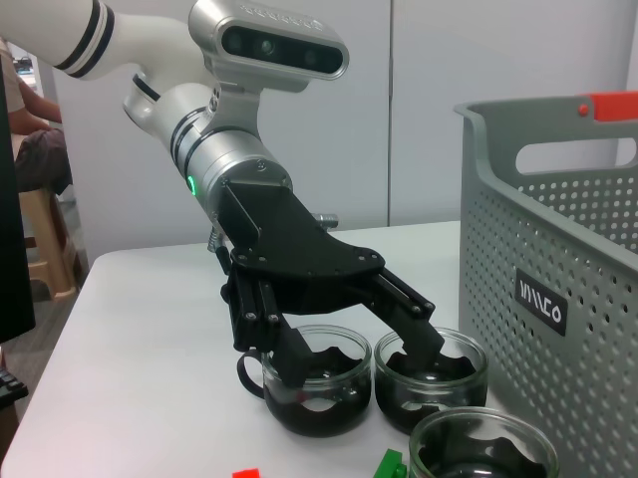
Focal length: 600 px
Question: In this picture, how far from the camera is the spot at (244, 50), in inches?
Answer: Maybe 14.1 in.

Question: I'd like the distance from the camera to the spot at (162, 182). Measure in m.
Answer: Around 0.752 m.

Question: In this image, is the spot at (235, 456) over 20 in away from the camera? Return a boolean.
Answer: False

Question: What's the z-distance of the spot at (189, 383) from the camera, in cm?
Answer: Approximately 46.6 cm.

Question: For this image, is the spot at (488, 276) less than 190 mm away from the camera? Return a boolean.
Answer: False

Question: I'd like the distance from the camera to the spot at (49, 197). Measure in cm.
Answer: It's 221.3 cm away.

